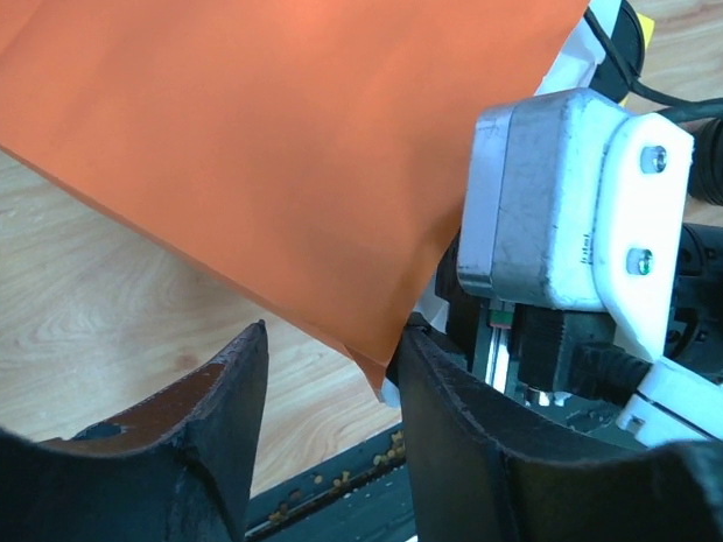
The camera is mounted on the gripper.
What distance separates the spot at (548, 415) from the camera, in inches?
Depth: 18.8 inches.
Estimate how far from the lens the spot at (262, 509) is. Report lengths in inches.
Close to 15.3 inches.
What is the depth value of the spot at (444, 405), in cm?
9.1 centimeters.
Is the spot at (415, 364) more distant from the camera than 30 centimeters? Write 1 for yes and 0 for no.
0
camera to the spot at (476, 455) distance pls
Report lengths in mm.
Somewhere near 71 millimeters.
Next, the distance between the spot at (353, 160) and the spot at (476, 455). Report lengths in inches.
approx 4.3 inches
